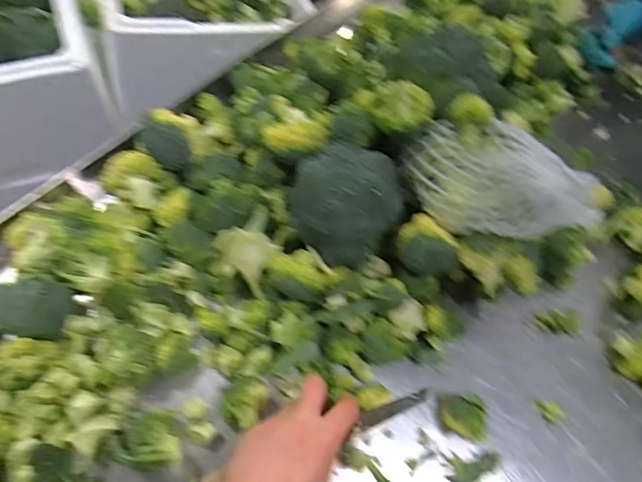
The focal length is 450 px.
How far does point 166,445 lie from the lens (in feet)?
1.279

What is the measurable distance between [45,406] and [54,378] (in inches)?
0.94

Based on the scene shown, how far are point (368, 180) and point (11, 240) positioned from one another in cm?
35.3

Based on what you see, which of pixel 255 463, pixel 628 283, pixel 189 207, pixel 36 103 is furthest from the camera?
pixel 36 103

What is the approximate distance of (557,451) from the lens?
0.465 meters

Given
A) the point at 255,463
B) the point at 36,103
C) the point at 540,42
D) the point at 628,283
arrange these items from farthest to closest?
the point at 36,103
the point at 540,42
the point at 628,283
the point at 255,463

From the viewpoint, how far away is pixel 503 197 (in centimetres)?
40.1

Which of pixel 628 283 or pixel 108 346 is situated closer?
pixel 108 346

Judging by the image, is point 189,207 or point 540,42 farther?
point 540,42

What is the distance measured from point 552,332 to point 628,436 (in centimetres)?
12.7

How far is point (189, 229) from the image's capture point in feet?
1.543

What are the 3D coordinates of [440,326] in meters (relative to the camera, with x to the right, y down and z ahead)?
(0.126, 0.090, 0.474)

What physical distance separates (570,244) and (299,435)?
378mm

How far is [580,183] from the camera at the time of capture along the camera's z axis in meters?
0.373

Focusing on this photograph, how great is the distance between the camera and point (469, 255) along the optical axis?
16.83 inches

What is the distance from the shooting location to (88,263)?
42.1 cm

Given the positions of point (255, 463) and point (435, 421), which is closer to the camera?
point (255, 463)

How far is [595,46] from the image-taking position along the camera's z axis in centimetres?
66.2

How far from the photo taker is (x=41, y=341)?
42.1 centimetres

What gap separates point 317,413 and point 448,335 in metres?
0.180

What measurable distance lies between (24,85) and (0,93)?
0.039 meters

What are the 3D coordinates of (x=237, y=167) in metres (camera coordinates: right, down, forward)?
(-0.096, -0.085, 0.516)

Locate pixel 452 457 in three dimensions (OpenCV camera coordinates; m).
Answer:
(0.133, 0.218, 0.452)
